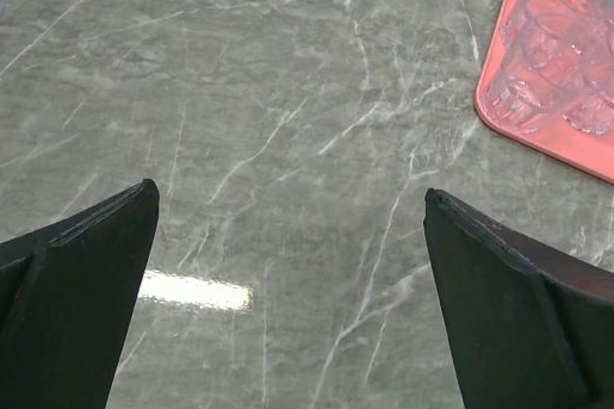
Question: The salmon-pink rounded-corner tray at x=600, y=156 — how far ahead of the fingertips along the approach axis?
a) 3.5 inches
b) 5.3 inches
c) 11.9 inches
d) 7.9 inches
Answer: d)

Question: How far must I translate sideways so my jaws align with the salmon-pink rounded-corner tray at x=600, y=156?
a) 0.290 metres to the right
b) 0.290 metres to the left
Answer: a)

